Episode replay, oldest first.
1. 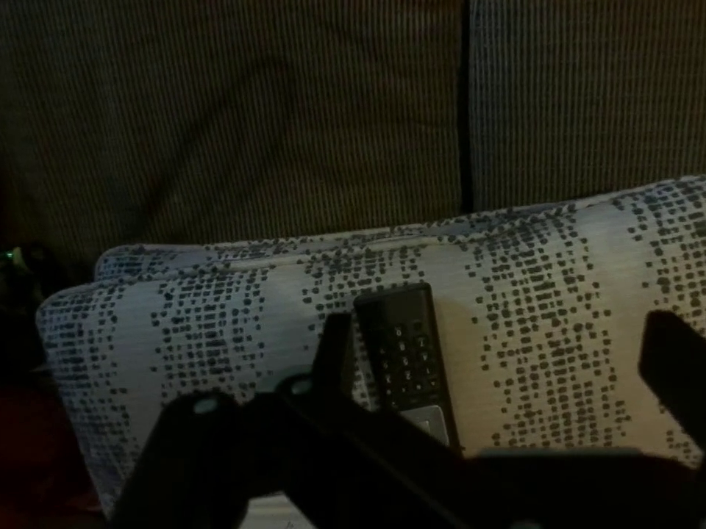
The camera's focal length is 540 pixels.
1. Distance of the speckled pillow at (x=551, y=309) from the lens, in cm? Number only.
35
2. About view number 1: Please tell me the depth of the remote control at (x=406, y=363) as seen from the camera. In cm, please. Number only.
34
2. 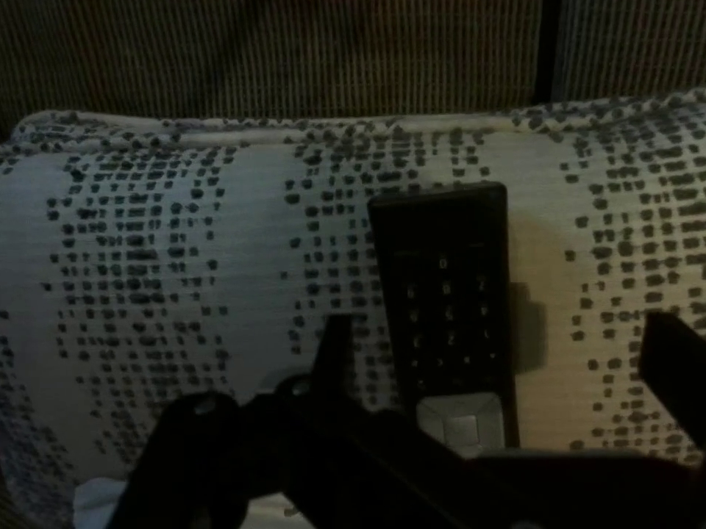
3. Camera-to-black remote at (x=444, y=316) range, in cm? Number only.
19
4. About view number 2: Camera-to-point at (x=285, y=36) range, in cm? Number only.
37
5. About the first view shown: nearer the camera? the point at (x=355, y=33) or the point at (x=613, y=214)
point at (x=613, y=214)
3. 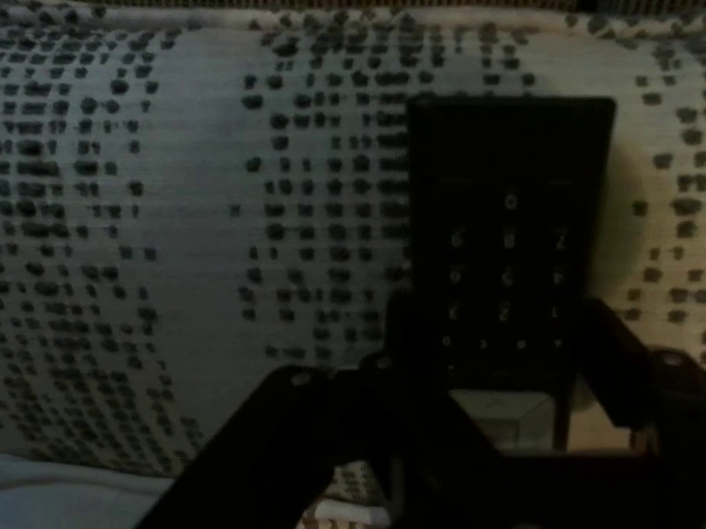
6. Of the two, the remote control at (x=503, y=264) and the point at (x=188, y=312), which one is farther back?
point at (x=188, y=312)
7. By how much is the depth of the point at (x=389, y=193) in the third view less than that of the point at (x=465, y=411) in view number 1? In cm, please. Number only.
20
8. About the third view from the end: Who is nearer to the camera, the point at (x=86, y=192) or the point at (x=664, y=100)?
point at (x=664, y=100)
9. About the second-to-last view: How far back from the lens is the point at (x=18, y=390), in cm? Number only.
30
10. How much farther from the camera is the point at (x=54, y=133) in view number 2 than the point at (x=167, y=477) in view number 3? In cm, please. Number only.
15
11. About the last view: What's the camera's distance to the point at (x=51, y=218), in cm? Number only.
19
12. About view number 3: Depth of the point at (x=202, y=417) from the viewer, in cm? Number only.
20
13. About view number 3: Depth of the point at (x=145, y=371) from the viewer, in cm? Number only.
20
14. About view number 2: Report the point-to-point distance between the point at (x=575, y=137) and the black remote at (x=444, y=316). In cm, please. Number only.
10
